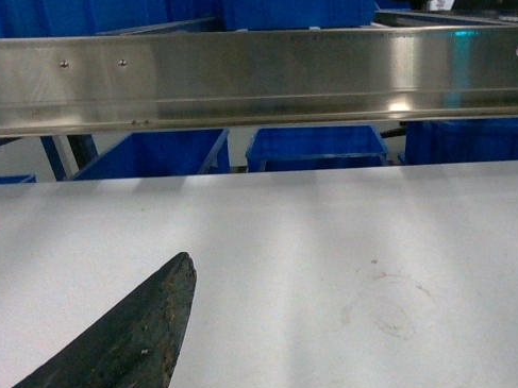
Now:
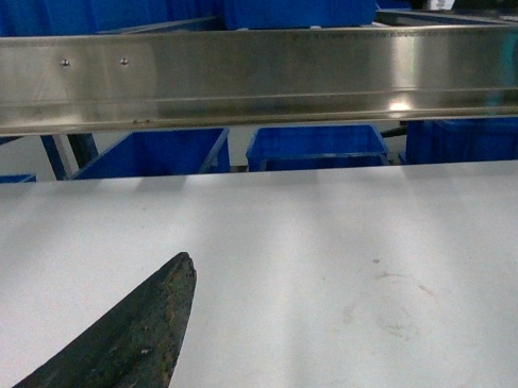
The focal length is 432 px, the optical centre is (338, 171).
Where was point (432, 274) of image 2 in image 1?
[430, 275]
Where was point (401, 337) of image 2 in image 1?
[399, 337]
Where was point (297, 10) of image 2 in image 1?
[296, 10]
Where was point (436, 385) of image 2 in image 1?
[434, 385]
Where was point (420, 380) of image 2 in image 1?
[418, 380]
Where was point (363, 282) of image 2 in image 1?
[361, 282]
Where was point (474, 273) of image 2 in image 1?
[473, 274]
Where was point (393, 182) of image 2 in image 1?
[391, 182]
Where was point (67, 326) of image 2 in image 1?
[66, 327]
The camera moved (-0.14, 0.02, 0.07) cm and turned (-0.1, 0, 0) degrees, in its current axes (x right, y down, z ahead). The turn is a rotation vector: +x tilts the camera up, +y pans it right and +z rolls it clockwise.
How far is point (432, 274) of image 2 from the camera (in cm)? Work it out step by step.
In image 1: (430, 275)
Lens distortion: small
With the camera's turn undone = (430, 275) rotated by (0.1, 0, 0) degrees = (430, 274)
Parallax in x = 430 − 432 = -2 px, too small to triangulate
Estimated depth ≈ 38.5 cm
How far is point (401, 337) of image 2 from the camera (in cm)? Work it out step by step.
In image 1: (399, 337)
Lens distortion: small
With the camera's turn undone = (399, 337) rotated by (0.1, 0, 0) degrees = (399, 336)
Parallax in x = 399 − 401 = -2 px, too small to triangulate
Estimated depth ≈ 32.7 cm
